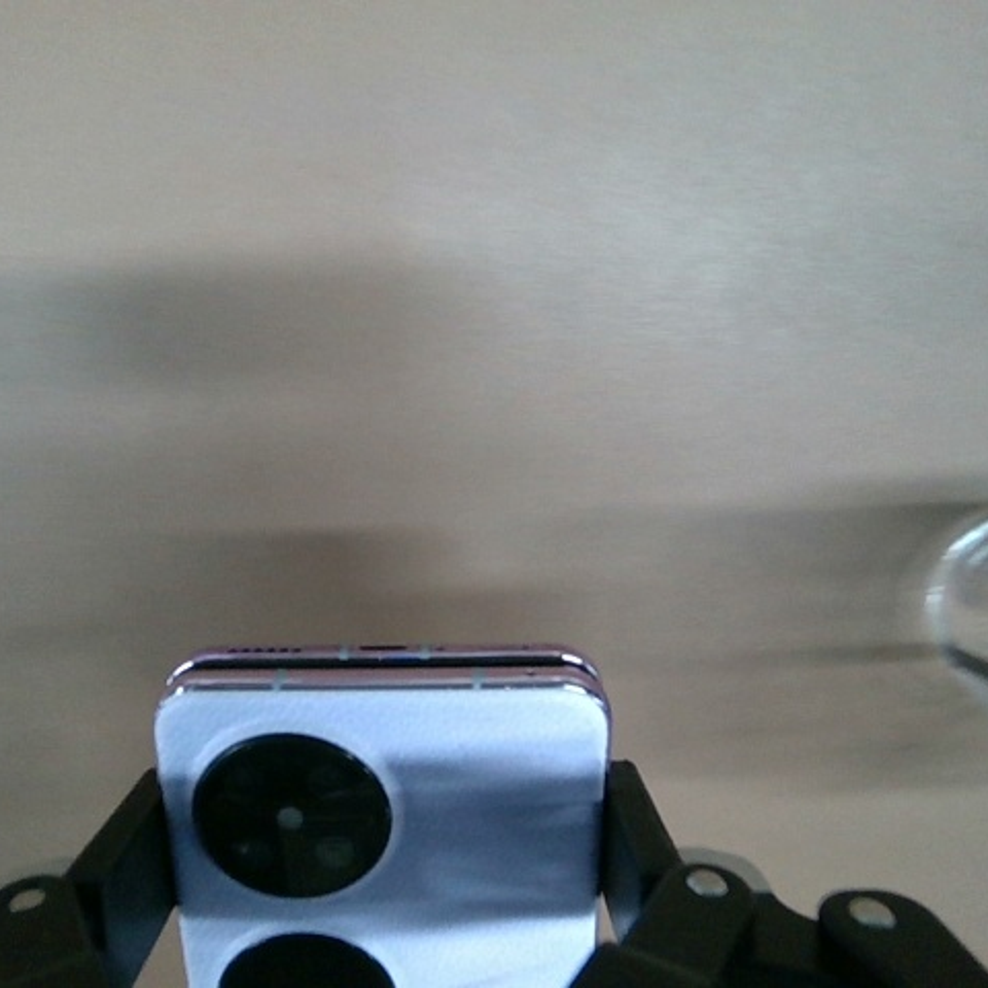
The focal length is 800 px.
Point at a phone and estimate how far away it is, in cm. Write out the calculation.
Pixel: (379, 826)
Opposite edges: (169, 816), (600, 816)
Size in the image = 600 - 169 = 431 px
Physical size ≈ 6.9 cm
Depth = focal length × physical size / size in the image = 800 × 6.9 / 431 = 12.8 cm
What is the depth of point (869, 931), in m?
0.096
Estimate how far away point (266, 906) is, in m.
0.130
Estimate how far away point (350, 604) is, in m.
0.236
